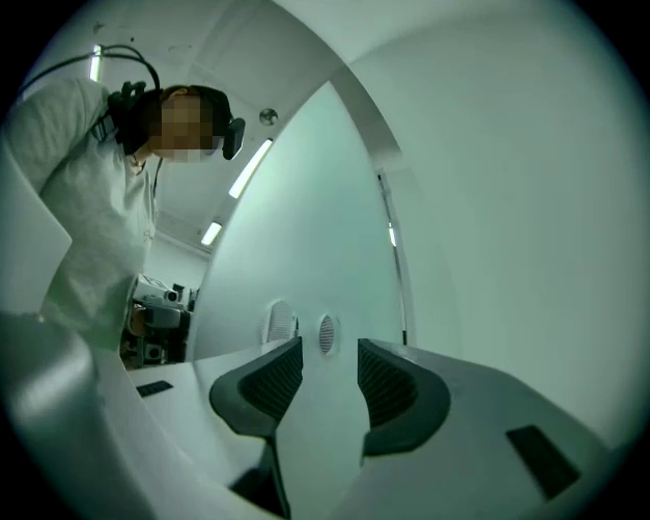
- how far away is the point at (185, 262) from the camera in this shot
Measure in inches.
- 151.6 inches
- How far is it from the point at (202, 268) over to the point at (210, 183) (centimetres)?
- 290.7 centimetres
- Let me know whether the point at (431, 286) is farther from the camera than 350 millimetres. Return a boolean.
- True
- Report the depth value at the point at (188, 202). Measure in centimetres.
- 284.8 centimetres
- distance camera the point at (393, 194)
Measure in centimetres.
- 101.4 centimetres
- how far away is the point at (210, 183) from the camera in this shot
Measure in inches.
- 104.7 inches
